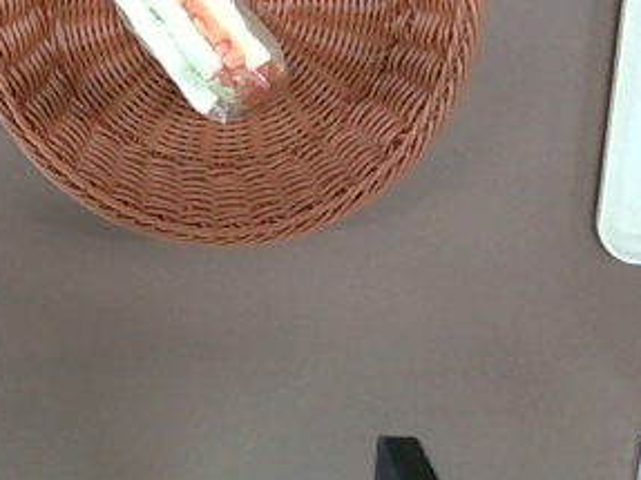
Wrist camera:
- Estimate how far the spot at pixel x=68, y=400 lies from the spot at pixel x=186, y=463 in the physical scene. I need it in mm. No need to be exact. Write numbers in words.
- One hundred three millimetres
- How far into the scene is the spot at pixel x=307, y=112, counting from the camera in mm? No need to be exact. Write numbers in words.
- Five hundred fifty-five millimetres
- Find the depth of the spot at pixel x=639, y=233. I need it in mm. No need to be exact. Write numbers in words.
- Six hundred thirty millimetres
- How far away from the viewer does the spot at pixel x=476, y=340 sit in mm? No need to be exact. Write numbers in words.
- Six hundred fifty-one millimetres
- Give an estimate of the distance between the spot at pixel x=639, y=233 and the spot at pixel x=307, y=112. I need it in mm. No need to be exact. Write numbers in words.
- Two hundred forty-eight millimetres
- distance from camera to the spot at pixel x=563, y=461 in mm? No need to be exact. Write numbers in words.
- Seven hundred three millimetres
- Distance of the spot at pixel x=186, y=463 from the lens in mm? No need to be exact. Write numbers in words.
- Six hundred sixty-two millimetres
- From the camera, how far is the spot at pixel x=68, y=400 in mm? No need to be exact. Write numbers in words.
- Six hundred twenty-eight millimetres
